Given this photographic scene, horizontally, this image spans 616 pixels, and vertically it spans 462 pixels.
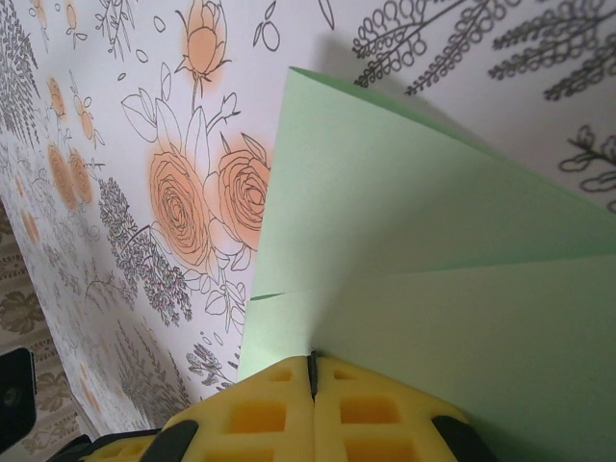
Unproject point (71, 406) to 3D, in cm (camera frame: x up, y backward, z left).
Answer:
(-29.0, -61.3, 39.5)

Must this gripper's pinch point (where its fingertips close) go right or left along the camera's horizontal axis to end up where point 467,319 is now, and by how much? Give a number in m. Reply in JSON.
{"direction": "right", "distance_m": 0.025}

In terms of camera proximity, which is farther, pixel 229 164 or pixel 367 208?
pixel 229 164

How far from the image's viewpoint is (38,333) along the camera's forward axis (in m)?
0.572

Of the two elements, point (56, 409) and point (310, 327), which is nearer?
point (310, 327)

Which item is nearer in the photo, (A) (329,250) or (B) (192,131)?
(A) (329,250)

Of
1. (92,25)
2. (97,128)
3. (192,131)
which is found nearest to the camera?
(192,131)

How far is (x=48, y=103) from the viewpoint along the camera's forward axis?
19.7cm

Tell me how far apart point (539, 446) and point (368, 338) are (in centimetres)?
3.4

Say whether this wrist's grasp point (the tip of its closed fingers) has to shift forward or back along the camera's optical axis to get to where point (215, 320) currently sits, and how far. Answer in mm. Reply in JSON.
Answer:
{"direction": "forward", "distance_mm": 36}

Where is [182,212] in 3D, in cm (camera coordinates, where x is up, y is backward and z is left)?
(0.6, -12.2, 4.2)

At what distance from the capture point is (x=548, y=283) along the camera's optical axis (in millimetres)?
52

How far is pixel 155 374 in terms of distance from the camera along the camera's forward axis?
204mm

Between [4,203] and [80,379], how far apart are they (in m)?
0.241

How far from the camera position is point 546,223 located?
0.050 m

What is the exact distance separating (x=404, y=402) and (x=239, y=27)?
81mm

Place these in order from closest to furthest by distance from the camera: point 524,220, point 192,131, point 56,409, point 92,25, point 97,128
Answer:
point 524,220
point 192,131
point 92,25
point 97,128
point 56,409

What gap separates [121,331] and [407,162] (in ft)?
0.736

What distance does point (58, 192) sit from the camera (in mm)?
242

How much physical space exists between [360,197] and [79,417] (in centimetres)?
70.5

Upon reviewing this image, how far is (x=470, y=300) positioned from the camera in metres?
0.061

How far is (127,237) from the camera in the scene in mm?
169

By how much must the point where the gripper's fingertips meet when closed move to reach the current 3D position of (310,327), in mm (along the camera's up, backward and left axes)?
(12, 3, 1)

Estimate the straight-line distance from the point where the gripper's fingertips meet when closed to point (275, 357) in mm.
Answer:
16

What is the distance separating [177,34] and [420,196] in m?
0.076

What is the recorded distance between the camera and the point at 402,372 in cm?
7.5

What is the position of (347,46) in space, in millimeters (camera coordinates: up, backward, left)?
(30, -62, -6)
